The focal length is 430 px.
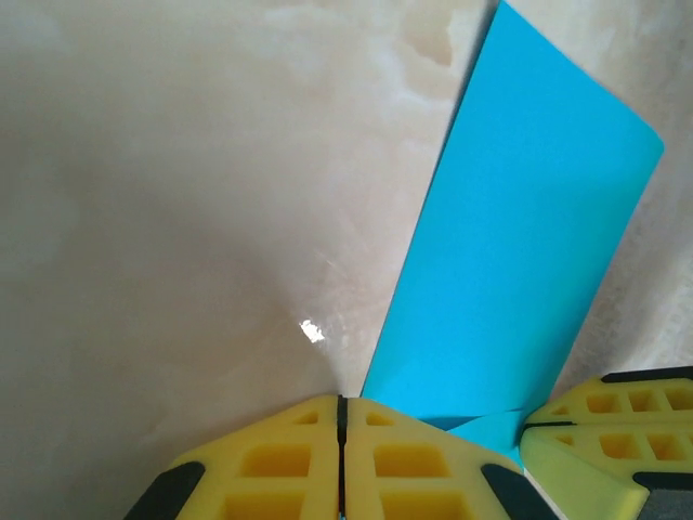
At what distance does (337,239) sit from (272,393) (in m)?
0.033

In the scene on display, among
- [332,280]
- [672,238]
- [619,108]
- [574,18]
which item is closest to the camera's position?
[332,280]

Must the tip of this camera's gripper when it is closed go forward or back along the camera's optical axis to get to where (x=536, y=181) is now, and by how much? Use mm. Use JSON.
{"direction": "forward", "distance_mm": 21}

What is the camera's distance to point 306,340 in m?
0.085

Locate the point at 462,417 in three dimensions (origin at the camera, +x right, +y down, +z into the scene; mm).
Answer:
(38, 47, 130)

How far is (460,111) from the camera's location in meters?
0.091

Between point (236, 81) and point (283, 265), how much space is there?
31 millimetres

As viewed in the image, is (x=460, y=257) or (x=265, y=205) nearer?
(x=265, y=205)

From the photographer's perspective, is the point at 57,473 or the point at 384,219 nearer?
the point at 57,473

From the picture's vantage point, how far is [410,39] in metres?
0.078

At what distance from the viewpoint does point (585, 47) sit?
111mm

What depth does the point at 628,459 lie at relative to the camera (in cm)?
12.7

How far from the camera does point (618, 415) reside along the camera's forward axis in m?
0.142

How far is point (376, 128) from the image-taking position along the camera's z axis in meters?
0.080

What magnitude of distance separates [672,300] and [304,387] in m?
0.228

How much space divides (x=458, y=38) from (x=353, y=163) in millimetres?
35

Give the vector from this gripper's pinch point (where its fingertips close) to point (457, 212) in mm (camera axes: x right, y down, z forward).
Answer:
(27, -46, 6)

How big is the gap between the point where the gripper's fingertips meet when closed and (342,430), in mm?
20

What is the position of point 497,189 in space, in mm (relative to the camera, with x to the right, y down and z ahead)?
(40, -19, 106)

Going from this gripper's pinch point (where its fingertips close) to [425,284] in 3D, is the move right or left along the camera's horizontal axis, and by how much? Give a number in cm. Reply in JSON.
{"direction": "right", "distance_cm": 1.9}

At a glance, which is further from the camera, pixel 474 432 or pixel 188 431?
pixel 474 432

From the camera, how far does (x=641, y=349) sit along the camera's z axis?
21.5 centimetres

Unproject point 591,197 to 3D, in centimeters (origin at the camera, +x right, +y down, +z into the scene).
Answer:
(8.1, -2.1, 13.6)

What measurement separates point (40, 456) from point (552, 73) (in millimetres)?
131

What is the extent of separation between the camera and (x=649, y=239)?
178 mm

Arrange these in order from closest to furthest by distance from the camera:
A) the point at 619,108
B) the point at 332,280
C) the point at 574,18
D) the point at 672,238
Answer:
the point at 332,280, the point at 574,18, the point at 619,108, the point at 672,238
